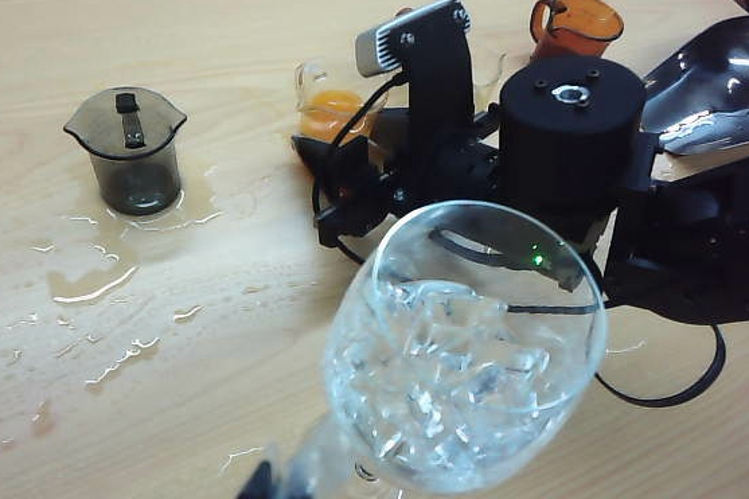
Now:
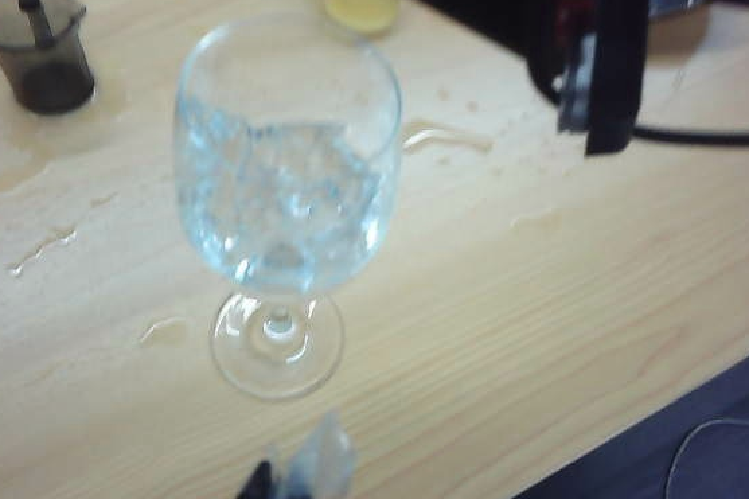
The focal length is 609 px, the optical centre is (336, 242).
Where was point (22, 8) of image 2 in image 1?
[118, 110]
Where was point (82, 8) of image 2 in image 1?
[182, 118]
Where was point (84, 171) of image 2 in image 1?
[167, 279]
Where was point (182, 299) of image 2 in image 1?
[264, 428]
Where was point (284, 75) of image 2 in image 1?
hidden
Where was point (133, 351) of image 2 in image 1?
[213, 487]
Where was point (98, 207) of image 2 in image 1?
[181, 320]
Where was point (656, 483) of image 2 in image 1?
out of view
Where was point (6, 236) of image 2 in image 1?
[85, 346]
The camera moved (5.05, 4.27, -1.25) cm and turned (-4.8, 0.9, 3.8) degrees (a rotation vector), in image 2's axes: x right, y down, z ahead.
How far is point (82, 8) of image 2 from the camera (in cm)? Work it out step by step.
Same point in image 1: (182, 118)
Lens distortion: small
Corrected for the turn = (182, 118) rotated by (4.8, -0.9, -3.8) degrees = (159, 74)
Shift in x = 159 - 82 = 77 px
Pixels from centre = 159 - 336 = -177 px
Depth = (focal length × move right - pixels from centre × move ahead) / shift = (609 × 5.05 - (-177) × (-1.25)) / 77 = (3075.45 - 221.25) / 77 = 2854.2 / 77 = 37.1 cm
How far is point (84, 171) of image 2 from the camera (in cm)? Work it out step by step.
Same point in image 1: (167, 279)
Lens distortion: small
Corrected for the turn = (167, 279) rotated by (4.8, -0.9, -3.8) degrees = (158, 239)
Shift in x = 158 - 84 = 74 px
Pixels from centre = 158 - 336 = -178 px
Depth = (focal length × move right - pixels from centre × move ahead) / shift = (609 × 5.05 - (-178) × (-1.25)) / 74 = (3075.45 - 222.5) / 74 = 2852.95 / 74 = 38.6 cm
